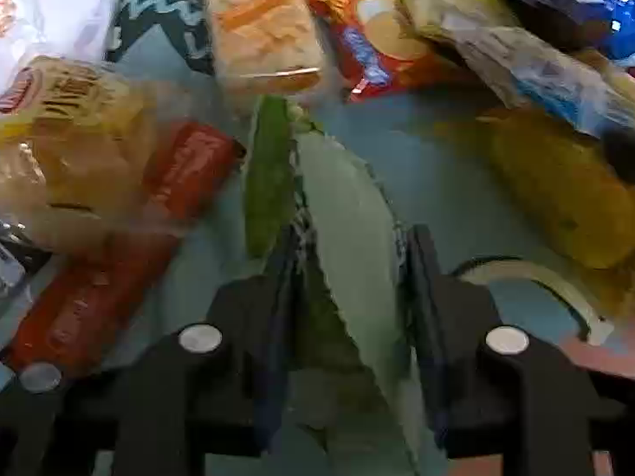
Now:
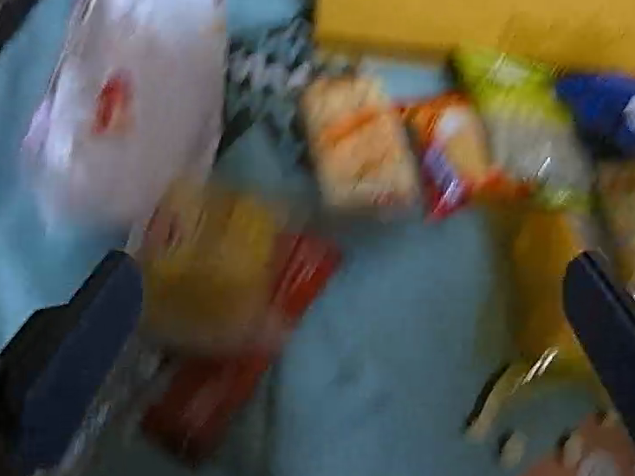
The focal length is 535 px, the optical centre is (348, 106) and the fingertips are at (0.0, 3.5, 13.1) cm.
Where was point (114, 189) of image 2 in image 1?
out of view
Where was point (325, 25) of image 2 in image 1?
out of view
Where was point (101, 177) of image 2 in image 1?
out of view
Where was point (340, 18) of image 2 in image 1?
out of view
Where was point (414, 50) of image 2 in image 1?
out of view
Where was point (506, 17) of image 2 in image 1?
out of view
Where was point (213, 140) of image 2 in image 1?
[102, 29]
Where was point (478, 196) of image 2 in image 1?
[407, 76]
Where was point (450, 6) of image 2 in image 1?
out of view
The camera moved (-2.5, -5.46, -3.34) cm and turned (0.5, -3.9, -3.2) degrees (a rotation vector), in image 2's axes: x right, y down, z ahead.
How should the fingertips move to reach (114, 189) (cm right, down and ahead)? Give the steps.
Same point in image 1: out of view, so can't triangulate
Estimated depth ≈ 22.8 cm
Right of the camera ≈ -10.8 cm
Down from the camera ≈ 3.8 cm
From the fingertips = (right, down, depth) - fingertips = (-10.8, 3.8, 22.8) - (0.0, 3.5, 13.1) = (-10.8, 0.3, 9.7) cm
Would closing now pinch that exact spot? no
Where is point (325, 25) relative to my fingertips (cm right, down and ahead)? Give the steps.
Same point in image 1: out of view, so can't triangulate
Estimated depth ≈ 32.5 cm
Right of the camera = (x - centre x) · depth / focal length = (325 - 348) · 32.5 / 535 = -1.4 cm
Down from the camera = (y - centre y) · depth / focal length = (25 - 106) · 32.5 / 535 = -4.9 cm
From the fingertips = (right, down, depth) - fingertips = (-1.4, -4.9, 32.5) - (0.0, 3.5, 13.1) = (-1.4, -8.4, 19.4) cm
Would closing now pinch that exact spot? no
